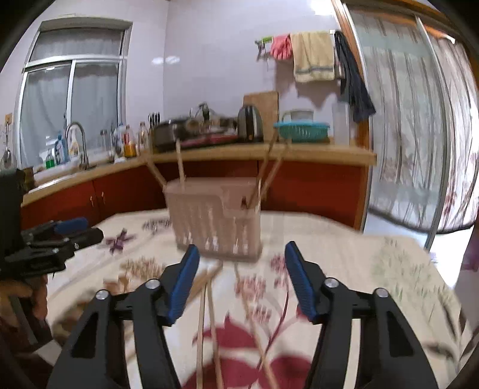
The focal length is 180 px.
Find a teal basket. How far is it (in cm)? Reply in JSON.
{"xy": [298, 131], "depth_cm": 81.0}
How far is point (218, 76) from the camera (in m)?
1.184
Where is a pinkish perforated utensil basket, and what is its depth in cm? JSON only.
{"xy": [208, 217], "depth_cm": 31.4}
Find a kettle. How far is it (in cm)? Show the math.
Location: (250, 124)
Opposite edges: (237, 123), (262, 123)
Size in pixels = 262 - 237 = 25 px
Actual size: about 13.4 cm
Distance from the camera = focal length * actual size / size in pixels = 180 * 13.4 / 25 = 96.5 cm
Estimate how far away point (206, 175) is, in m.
0.796
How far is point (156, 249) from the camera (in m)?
0.389
